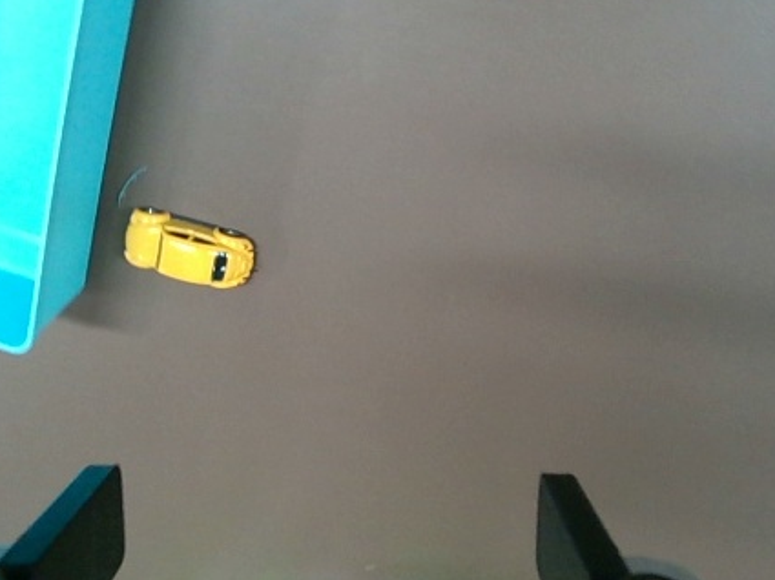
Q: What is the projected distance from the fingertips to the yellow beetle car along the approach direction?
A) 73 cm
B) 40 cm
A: B) 40 cm
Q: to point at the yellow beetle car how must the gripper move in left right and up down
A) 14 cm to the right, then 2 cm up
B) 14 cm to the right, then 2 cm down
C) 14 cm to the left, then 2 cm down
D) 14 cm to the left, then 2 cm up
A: D) 14 cm to the left, then 2 cm up
